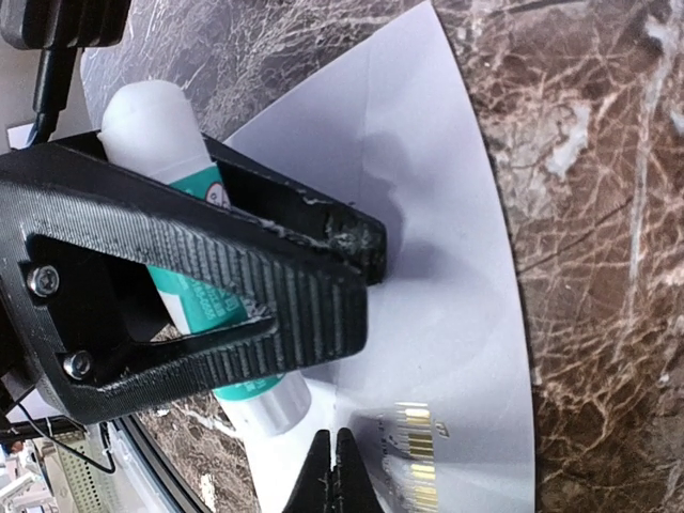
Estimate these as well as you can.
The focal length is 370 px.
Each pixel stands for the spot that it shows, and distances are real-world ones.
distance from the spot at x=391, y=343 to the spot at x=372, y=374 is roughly 1 centimeter
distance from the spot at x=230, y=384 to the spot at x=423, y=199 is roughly 6 centimeters
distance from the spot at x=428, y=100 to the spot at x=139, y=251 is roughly 7 centimeters
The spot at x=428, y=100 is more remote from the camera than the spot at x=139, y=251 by 2 centimeters.
